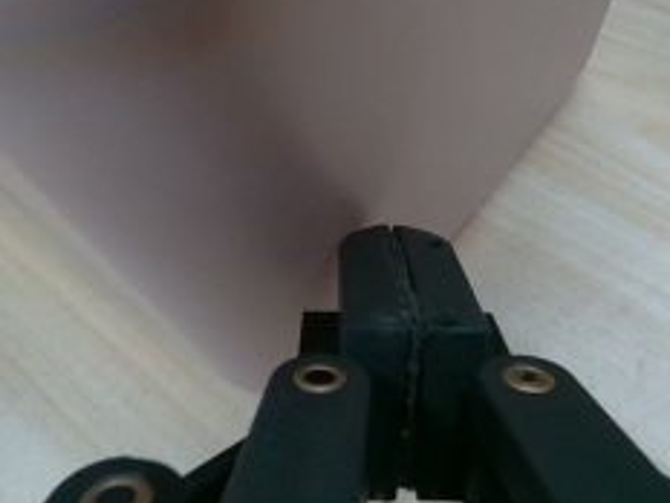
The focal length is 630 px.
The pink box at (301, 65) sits 7 centimeters from the camera.
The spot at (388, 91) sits 8 centimeters from the camera.
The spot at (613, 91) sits 19 centimeters from the camera.
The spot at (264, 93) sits 7 centimeters from the camera.
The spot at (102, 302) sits 17 centimeters from the camera.
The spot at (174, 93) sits 6 centimeters from the camera.
